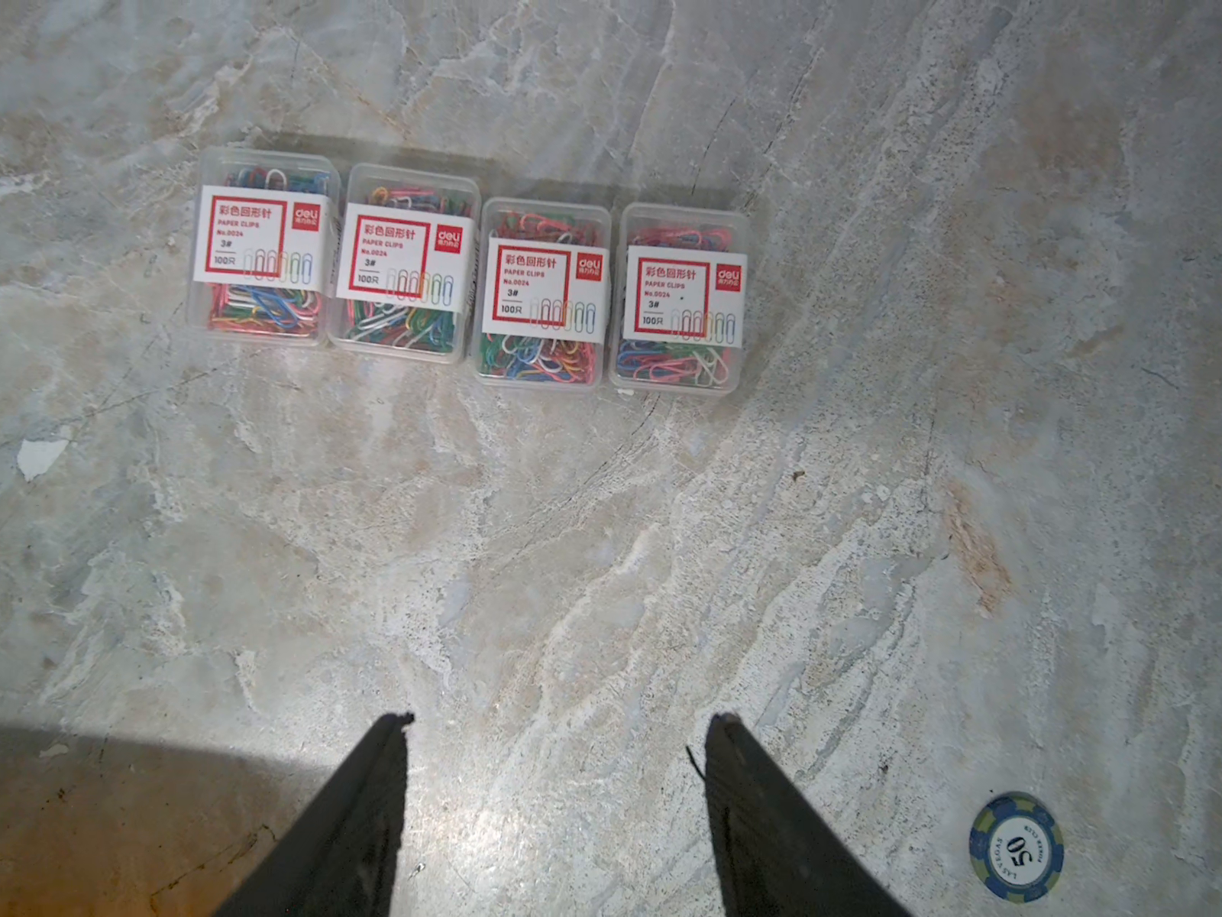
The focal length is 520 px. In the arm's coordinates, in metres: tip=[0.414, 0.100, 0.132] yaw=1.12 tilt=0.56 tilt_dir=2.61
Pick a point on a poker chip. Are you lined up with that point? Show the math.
Poker chip: pixel (1016, 844)
Spot straight below the gripper: (533, 609)
Gap right in the picture ≈ 0.209 m
Gap up in the picture ≈ -0.093 m
Picture right, in the arm's axes = (cos(yaw), sin(yaw)) = (cos(1.12), sin(1.12)) = (0.436, 0.900)
Picture up, in the arm's axes = (-sin(yaw), cos(yaw)) = (-0.900, 0.436)
Move = gap right * picture right + gap up * picture up = 0.209 * (0.436, 0.900) + (-0.093) * (-0.900, 0.436) = (0.175, 0.148) m
Goal = tip + move = (0.414, 0.100) + (0.175, 0.148) = (0.589, 0.248) m
Distance to move = sqrt(0.175^2 + 0.148^2) = 0.229 m
Lined up (within 0.02 m)? 0.229 >= 0.02, so no
